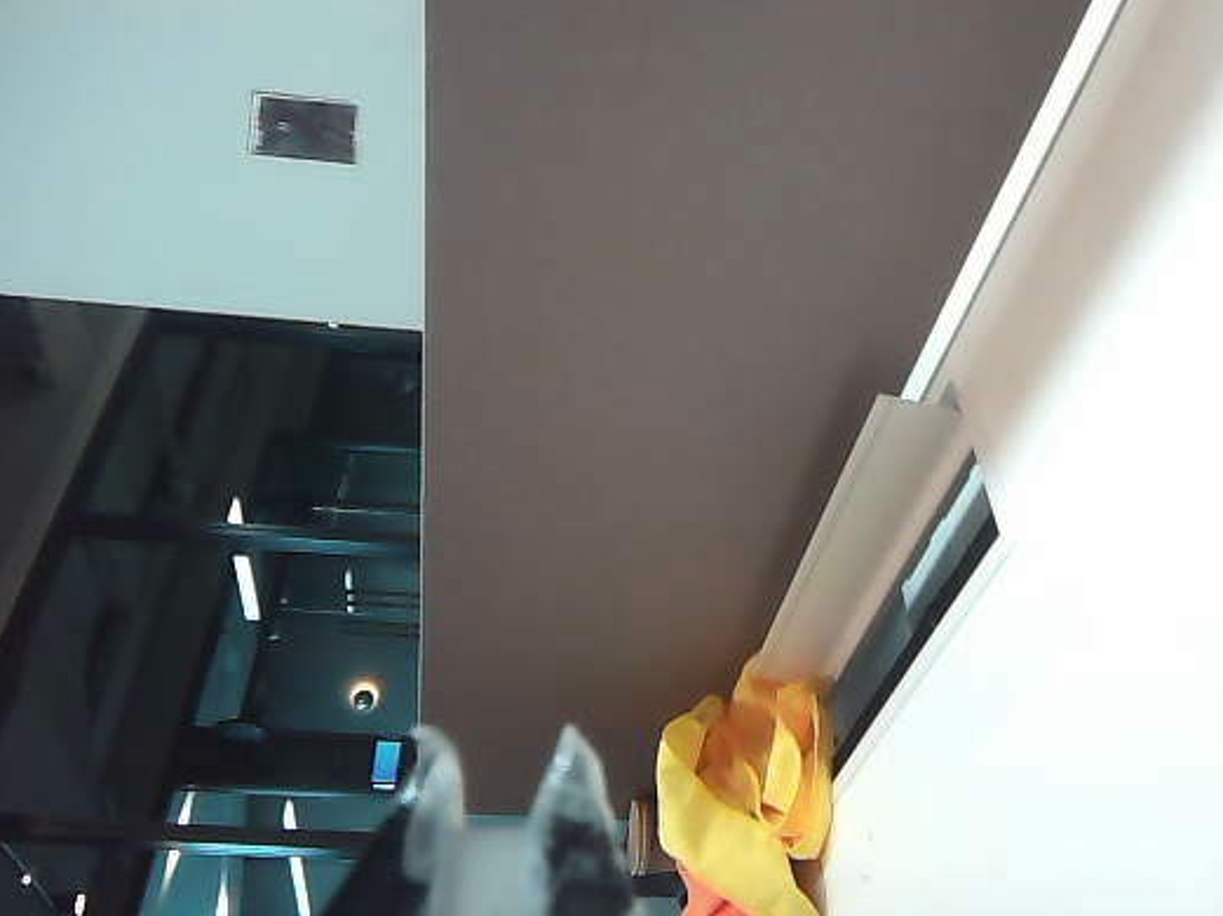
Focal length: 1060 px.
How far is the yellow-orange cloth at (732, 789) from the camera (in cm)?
88.0
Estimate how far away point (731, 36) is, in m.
0.520
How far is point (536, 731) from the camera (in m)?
1.064
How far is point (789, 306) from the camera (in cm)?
65.2
